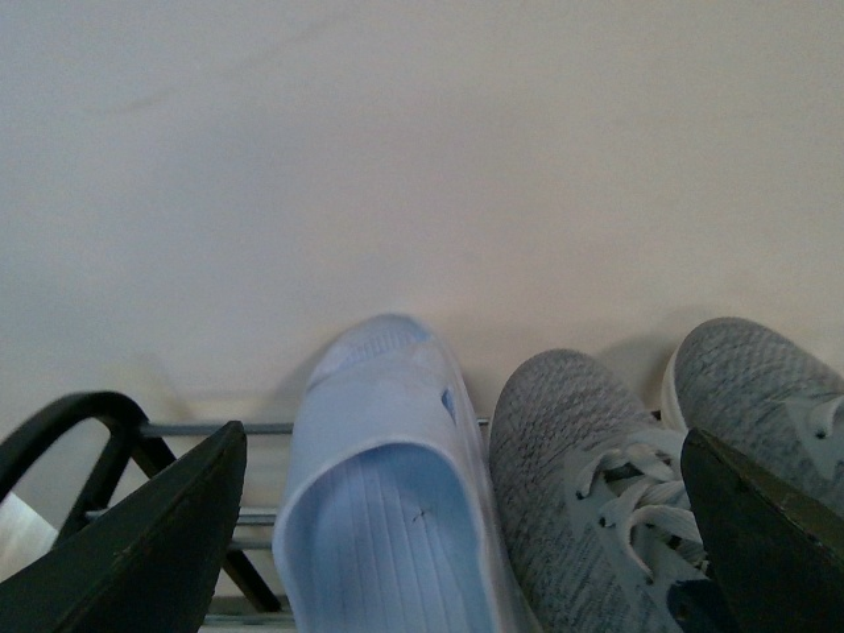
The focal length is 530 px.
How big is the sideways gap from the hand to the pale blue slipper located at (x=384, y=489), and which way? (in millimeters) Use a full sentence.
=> Lining my fingers up with the pale blue slipper located at (x=384, y=489) takes a sideways move of 26mm left.
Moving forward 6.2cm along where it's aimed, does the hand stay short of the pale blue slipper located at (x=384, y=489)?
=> yes
